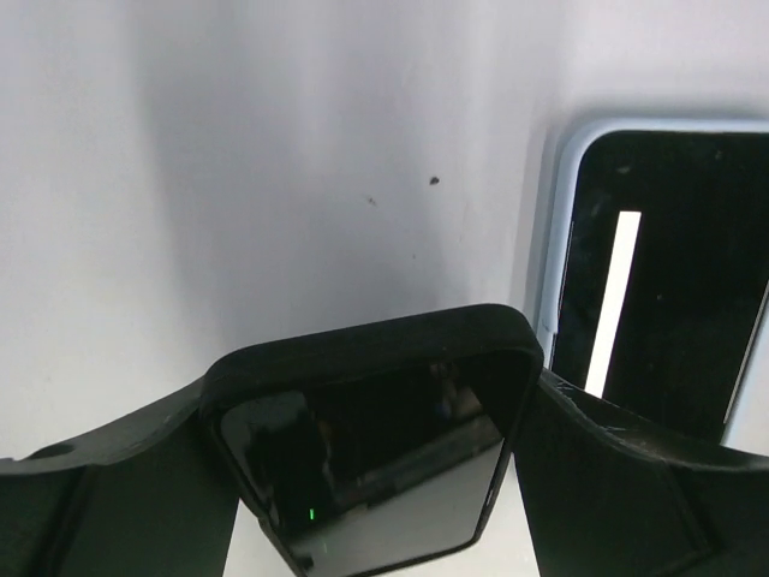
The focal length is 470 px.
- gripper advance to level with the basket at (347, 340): Basket not visible.
- pixel of the phone: (685, 265)
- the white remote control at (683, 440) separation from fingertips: No white remote control in this image.
